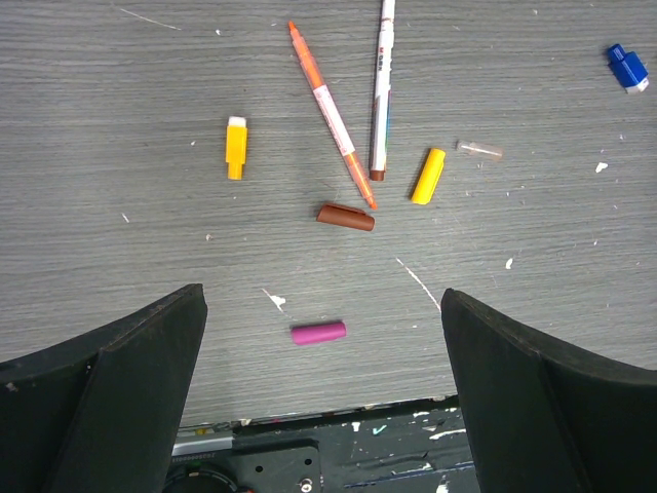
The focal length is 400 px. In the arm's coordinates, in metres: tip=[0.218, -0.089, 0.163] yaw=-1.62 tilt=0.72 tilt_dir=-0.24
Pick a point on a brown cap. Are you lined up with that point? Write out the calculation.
Brown cap: pixel (336, 215)
Going straight down, the gripper lands at: (291, 235)
Error right in the image ≈ 0.031 m
Error up in the image ≈ 0.017 m
Image right, in the arm's axes = (cos(yaw), sin(yaw)) = (cos(-1.62), sin(-1.62)) = (-0.049, -0.999)
Image up, in the arm's axes = (-sin(yaw), cos(yaw)) = (0.999, -0.049)
Move = error right × image right + error up × image up = 0.031 × (-0.049, -0.999) + 0.017 × (0.999, -0.049) = (0.015, -0.032) m
Goal = tip + move = (0.218, -0.089) + (0.015, -0.032) = (0.233, -0.121) m
Distance to move = √(0.015² + (-0.032)²) = 0.035 m
Lined up (within 0.02 m)? 0.035 ≥ 0.02, so no
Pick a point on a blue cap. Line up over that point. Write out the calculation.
Blue cap: pixel (626, 66)
Going straight down, the gripper lands at: (291, 235)
Error right in the image ≈ 0.247 m
Error up in the image ≈ 0.126 m
Image right, in the arm's axes = (cos(yaw), sin(yaw)) = (cos(-1.62), sin(-1.62)) = (-0.049, -0.999)
Image up, in the arm's axes = (-sin(yaw), cos(yaw)) = (0.999, -0.049)
Move = error right × image right + error up × image up = 0.247 × (-0.049, -0.999) + 0.126 × (0.999, -0.049) = (0.114, -0.253) m
Goal = tip + move = (0.218, -0.089) + (0.114, -0.253) = (0.332, -0.342) m
Distance to move = √(0.114² + (-0.253)²) = 0.277 m
Already lined up (within 0.02 m)? 0.277 ≥ 0.02, so no
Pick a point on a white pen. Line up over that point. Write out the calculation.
White pen: pixel (386, 35)
Going straight down, the gripper lands at: (291, 235)
Error right in the image ≈ 0.063 m
Error up in the image ≈ 0.137 m
Image right, in the arm's axes = (cos(yaw), sin(yaw)) = (cos(-1.62), sin(-1.62)) = (-0.049, -0.999)
Image up, in the arm's axes = (-sin(yaw), cos(yaw)) = (0.999, -0.049)
Move = error right × image right + error up × image up = 0.063 × (-0.049, -0.999) + 0.137 × (0.999, -0.049) = (0.134, -0.070) m
Goal = tip + move = (0.218, -0.089) + (0.134, -0.070) = (0.352, -0.159) m
Distance to move = √(0.134² + (-0.070)²) = 0.151 m
Already lined up (within 0.02 m)? 0.151 ≥ 0.02, so no
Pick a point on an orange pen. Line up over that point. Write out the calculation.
Orange pen: pixel (309, 66)
Going straight down, the gripper lands at: (291, 235)
Error right in the image ≈ 0.011 m
Error up in the image ≈ 0.116 m
Image right, in the arm's axes = (cos(yaw), sin(yaw)) = (cos(-1.62), sin(-1.62)) = (-0.049, -0.999)
Image up, in the arm's axes = (-sin(yaw), cos(yaw)) = (0.999, -0.049)
Move = error right × image right + error up × image up = 0.011 × (-0.049, -0.999) + 0.116 × (0.999, -0.049) = (0.115, -0.017) m
Goal = tip + move = (0.218, -0.089) + (0.115, -0.017) = (0.333, -0.106) m
Distance to move = √(0.115² + (-0.017)²) = 0.116 m
Already lined up (within 0.02 m)? 0.116 ≥ 0.02, so no
